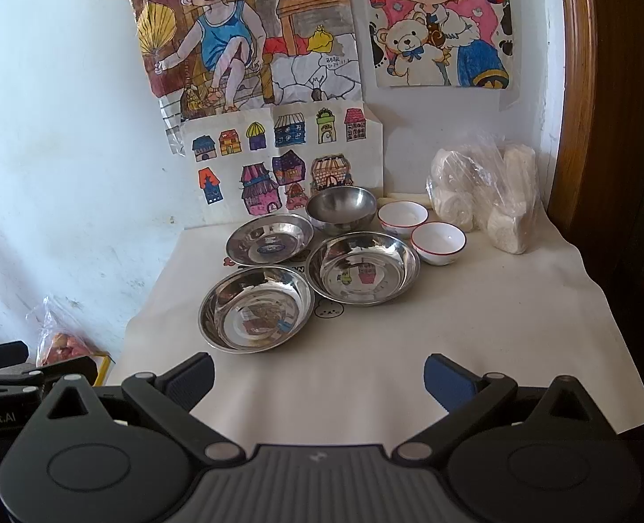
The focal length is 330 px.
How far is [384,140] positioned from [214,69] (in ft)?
1.11

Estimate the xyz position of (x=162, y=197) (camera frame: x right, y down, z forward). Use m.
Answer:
(-0.350, -0.145, 0.652)

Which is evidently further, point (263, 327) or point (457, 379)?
point (263, 327)

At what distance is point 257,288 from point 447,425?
0.45m

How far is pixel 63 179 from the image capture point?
609 mm

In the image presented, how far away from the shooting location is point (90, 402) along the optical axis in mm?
60

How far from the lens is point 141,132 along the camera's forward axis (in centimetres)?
55.5

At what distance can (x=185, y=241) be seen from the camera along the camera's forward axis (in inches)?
26.05

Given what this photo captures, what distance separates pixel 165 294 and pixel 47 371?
43.0cm

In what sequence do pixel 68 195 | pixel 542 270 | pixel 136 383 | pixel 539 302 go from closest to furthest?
1. pixel 136 383
2. pixel 539 302
3. pixel 542 270
4. pixel 68 195

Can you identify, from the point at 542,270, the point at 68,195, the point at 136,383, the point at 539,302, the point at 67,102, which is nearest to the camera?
the point at 136,383

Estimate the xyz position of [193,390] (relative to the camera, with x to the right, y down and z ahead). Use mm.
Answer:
(-45, 45, 103)

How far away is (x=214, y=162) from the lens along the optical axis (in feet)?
1.98

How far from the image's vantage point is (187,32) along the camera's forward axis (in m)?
0.43

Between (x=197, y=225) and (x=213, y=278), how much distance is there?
204 millimetres

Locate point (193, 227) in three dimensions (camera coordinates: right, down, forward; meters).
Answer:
(-0.289, -0.080, 0.698)

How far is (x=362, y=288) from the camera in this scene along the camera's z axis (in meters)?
0.47

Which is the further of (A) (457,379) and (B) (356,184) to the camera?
(B) (356,184)

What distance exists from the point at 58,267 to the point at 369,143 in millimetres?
969

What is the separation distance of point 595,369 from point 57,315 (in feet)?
4.88

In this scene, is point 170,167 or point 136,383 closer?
point 136,383

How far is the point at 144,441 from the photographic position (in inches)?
2.02

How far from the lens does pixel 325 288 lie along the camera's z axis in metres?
0.47
